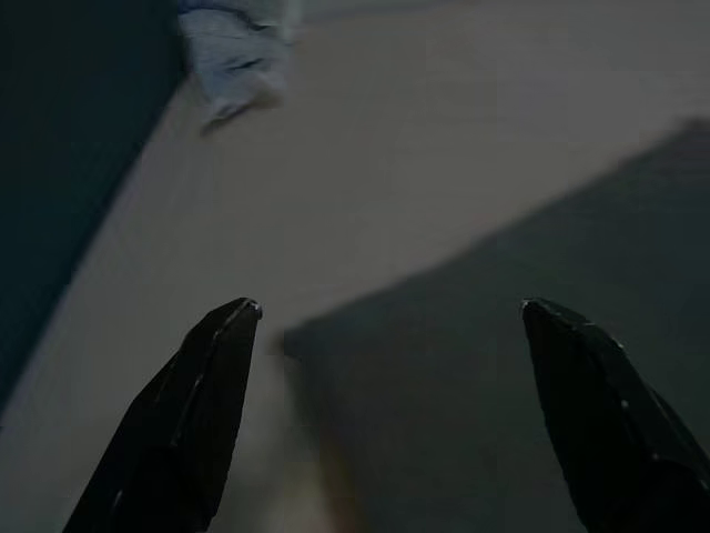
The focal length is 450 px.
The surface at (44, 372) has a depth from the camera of 504 millimeters.
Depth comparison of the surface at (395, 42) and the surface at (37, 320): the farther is the surface at (395, 42).
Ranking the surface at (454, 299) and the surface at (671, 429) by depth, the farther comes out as the surface at (454, 299).
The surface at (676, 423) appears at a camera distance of 68 millimeters.
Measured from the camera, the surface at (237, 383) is 96 millimeters away.
